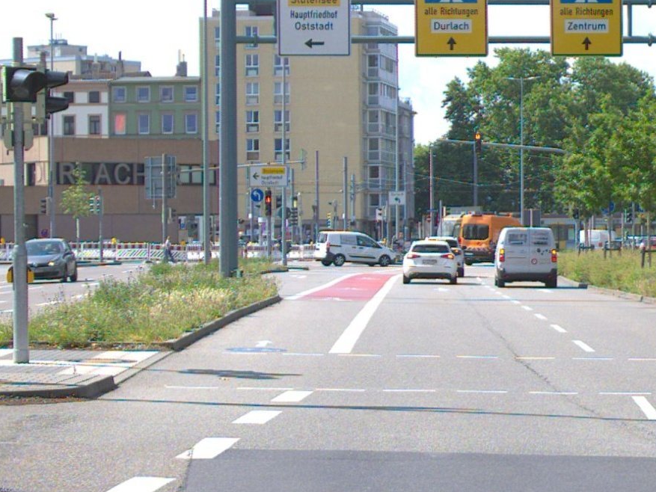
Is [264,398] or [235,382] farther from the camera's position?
[235,382]

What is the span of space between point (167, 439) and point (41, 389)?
4.93m

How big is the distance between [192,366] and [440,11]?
1386 inches

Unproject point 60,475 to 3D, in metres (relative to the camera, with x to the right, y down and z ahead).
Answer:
(-1.58, 1.36, 15.33)

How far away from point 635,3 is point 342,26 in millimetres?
7048

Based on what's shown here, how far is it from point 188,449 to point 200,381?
24.3 feet

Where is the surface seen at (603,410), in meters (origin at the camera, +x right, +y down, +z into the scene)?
(2.31, 1.37, 21.42)

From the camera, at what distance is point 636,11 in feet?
201

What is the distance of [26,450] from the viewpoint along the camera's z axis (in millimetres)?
16995

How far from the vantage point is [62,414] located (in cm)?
1995

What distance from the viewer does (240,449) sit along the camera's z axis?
1734 cm

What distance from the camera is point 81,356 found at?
90.6 ft

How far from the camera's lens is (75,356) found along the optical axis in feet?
90.6

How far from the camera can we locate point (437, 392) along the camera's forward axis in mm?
23704

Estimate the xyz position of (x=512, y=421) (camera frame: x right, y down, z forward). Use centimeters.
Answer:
(144, 136, 2000)

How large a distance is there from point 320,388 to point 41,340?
471 centimetres

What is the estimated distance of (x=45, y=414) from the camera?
65.4ft

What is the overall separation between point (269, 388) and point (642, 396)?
3.47m

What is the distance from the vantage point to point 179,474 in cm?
1536
